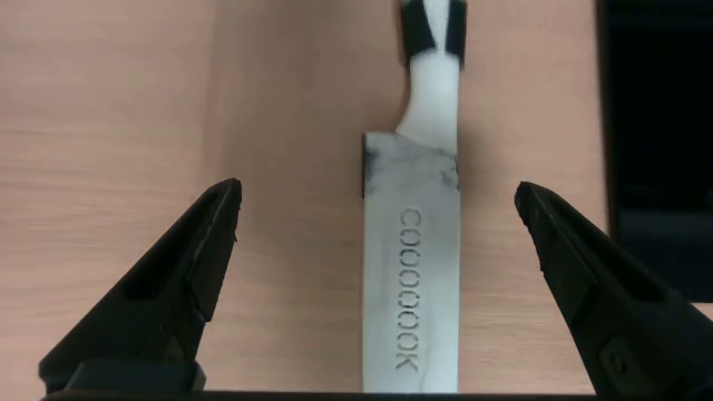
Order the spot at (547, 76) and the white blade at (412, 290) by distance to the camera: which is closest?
The white blade at (412, 290)
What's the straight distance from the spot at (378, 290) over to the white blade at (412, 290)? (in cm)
1.6 centimeters
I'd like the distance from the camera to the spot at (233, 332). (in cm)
17.4 centimeters
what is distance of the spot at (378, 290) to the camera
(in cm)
16.9 centimeters
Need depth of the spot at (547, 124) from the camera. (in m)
0.192 meters
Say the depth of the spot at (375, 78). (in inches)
7.7 inches
